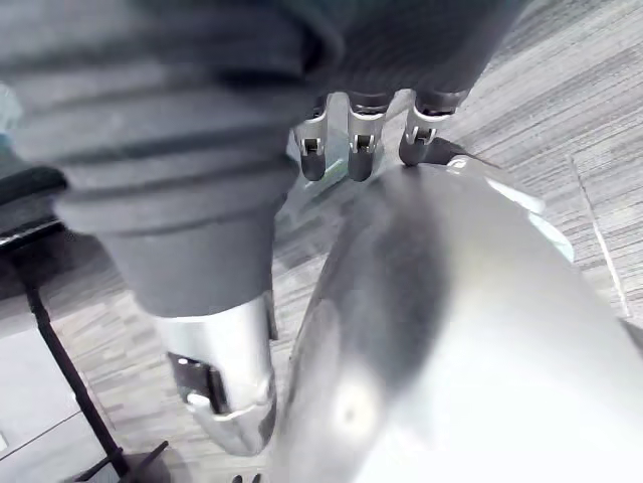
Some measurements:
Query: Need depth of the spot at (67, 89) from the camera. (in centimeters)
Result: 4.6 cm
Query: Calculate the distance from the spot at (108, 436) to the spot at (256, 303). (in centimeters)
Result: 177.9 cm
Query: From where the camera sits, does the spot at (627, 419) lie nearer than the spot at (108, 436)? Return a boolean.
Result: true
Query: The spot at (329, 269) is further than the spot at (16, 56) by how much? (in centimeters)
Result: 5.6 cm
